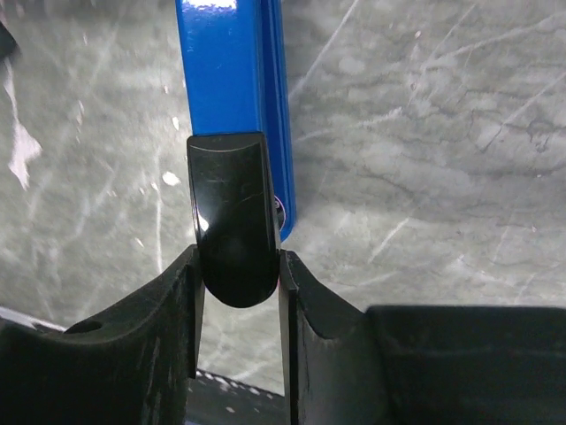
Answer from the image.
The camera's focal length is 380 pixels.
- please estimate depth for the surface at <83, 379>
- approx. 49mm
- Give me the range from the camera to the stapler @ <225, 62>.
- approx. 112mm
- Distance from camera: which is greater, the surface at <381, 87> or the surface at <235, 93>?
- the surface at <381, 87>
